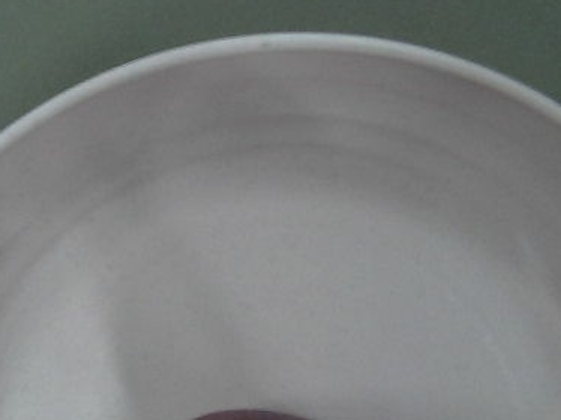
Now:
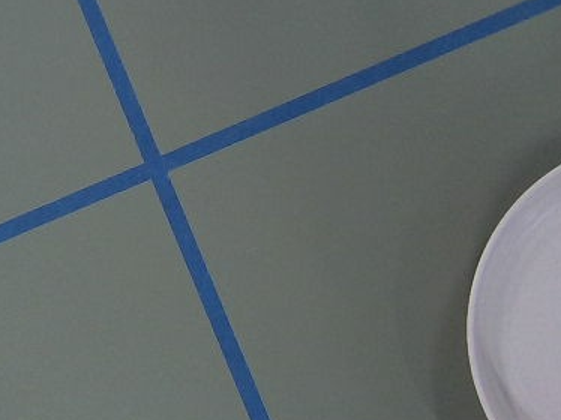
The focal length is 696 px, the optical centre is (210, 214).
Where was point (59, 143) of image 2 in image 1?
out of view
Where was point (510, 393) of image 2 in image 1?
out of view
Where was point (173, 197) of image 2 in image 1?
out of view
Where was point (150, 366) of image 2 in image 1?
out of view
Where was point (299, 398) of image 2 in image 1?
out of view
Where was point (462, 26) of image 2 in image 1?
out of view
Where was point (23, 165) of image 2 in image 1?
out of view
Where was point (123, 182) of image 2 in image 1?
out of view
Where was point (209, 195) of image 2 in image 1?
out of view
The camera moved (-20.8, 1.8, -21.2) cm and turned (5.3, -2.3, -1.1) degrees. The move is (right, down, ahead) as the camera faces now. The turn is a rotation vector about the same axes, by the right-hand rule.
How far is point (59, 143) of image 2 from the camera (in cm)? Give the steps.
Same point in image 1: out of view, so can't triangulate
Depth by eye ≈ 39.8 cm
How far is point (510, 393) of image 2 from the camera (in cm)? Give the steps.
Same point in image 1: out of view, so can't triangulate
Depth by eye ≈ 36.9 cm
